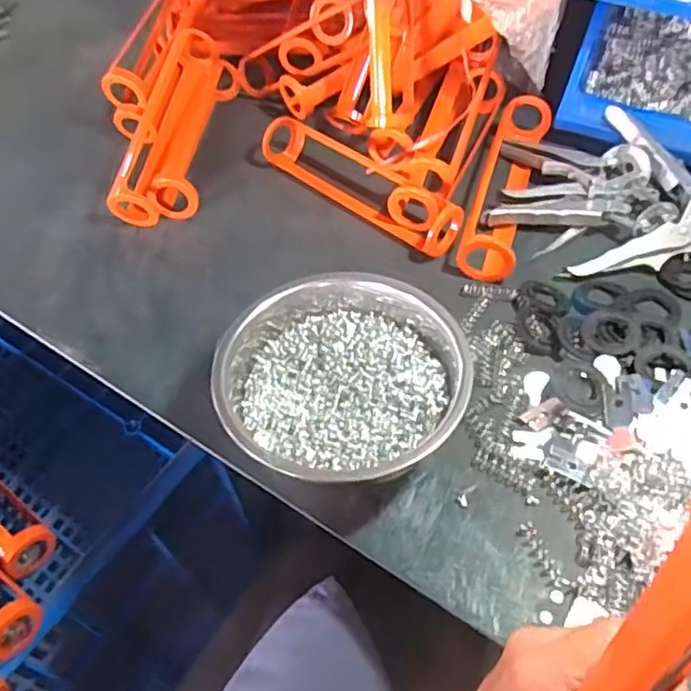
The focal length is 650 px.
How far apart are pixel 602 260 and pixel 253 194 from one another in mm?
364

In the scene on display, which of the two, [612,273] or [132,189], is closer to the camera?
[612,273]

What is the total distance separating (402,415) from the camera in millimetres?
481

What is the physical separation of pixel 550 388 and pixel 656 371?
9.2cm

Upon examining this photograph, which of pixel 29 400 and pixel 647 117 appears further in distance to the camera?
pixel 29 400

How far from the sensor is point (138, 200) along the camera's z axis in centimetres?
66.8

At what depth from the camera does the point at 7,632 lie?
1.939 feet

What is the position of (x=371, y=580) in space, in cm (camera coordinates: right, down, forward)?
(3.0, 27.2, 75.3)

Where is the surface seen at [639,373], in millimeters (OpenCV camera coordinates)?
(240, 23, 532)

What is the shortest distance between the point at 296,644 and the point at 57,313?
1.227ft

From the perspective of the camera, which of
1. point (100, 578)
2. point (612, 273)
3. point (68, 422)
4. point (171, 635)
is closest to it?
point (612, 273)

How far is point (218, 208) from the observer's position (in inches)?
27.44

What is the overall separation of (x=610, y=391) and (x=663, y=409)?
0.130 ft

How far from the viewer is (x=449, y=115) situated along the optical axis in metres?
0.742

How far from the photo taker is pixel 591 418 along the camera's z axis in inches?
20.02

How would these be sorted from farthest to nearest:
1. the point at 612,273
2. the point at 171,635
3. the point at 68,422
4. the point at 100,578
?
the point at 171,635 > the point at 68,422 > the point at 100,578 > the point at 612,273

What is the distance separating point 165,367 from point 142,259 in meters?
0.148

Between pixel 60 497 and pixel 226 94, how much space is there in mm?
536

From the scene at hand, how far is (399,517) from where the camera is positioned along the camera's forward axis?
18.74 inches

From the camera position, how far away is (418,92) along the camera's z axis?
81.5 cm

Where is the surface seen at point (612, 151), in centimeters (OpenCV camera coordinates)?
(27.7, -20.1, 67.5)

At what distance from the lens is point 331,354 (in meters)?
0.527

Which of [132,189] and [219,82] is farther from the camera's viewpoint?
[219,82]
